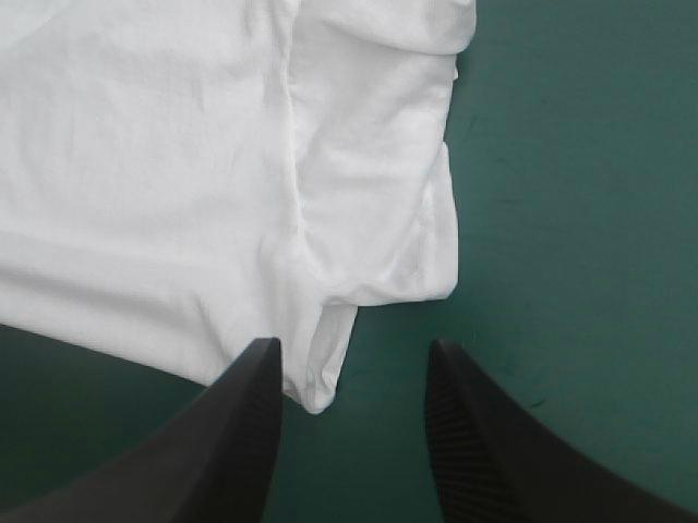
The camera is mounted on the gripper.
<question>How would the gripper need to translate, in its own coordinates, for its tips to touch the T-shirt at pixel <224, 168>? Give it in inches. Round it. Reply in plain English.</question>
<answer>You'd move 3 inches left, 0 inches up and 7 inches forward.</answer>
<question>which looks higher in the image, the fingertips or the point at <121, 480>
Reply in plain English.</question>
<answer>In the image, the fingertips appear higher than the point at <121, 480>.</answer>
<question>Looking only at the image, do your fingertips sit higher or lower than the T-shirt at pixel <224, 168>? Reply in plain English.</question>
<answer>In the image, the fingertips appear lower than the T-shirt at pixel <224, 168>.</answer>
